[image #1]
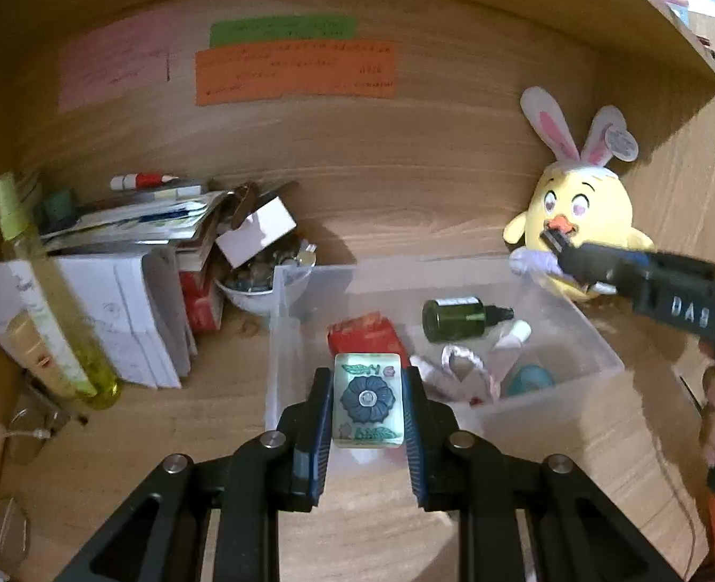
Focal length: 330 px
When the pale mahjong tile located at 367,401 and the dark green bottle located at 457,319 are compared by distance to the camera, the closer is the pale mahjong tile.
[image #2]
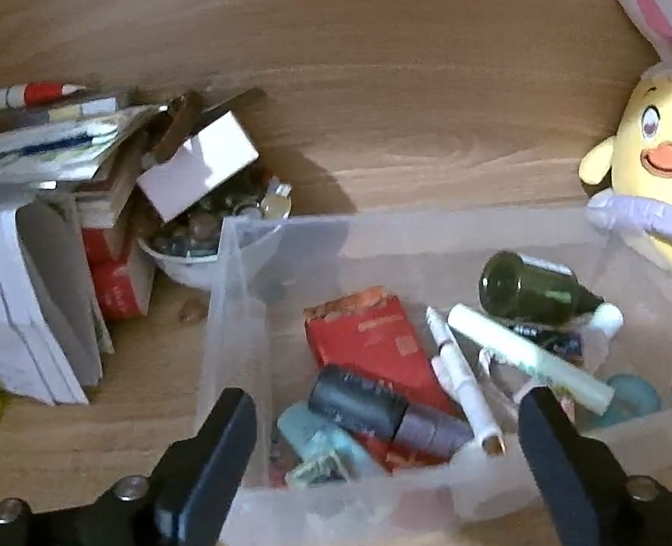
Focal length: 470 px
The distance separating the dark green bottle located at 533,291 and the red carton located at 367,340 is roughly 10.3 centimeters.
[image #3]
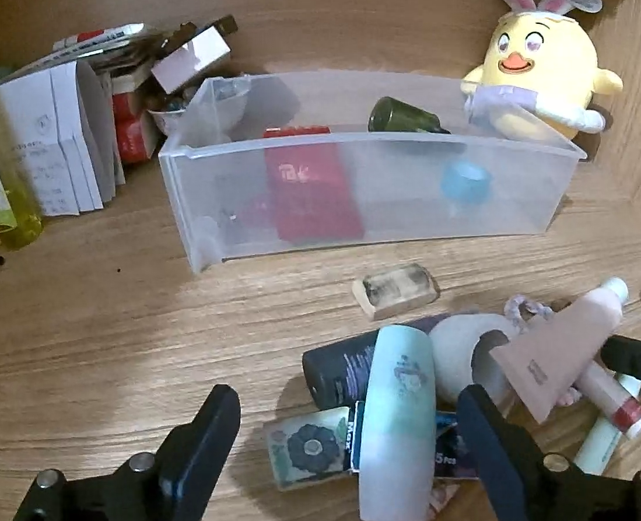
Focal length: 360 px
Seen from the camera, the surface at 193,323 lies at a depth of 17.8 centimeters.
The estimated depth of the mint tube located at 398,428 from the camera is 9.8 centimeters.
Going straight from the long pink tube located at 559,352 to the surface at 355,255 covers 13.0 centimeters.
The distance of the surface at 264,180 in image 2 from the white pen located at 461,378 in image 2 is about 19.4 centimeters.
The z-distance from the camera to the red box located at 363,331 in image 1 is 27.9 centimeters.
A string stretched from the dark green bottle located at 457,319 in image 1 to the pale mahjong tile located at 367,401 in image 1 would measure 19.7 centimeters.
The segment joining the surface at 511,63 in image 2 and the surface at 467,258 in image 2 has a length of 17.7 centimeters.
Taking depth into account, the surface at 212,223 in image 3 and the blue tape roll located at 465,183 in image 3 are 14.6 centimeters apart.
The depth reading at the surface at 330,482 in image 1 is 19.9 centimeters.
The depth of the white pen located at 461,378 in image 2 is 21.8 centimeters.
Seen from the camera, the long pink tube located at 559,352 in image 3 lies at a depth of 11.7 centimeters.
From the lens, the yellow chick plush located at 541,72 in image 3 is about 28.9 centimeters away.
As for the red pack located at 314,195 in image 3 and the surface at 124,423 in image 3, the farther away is the red pack located at 314,195 in image 3.
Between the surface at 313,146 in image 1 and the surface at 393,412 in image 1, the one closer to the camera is the surface at 393,412 in image 1.
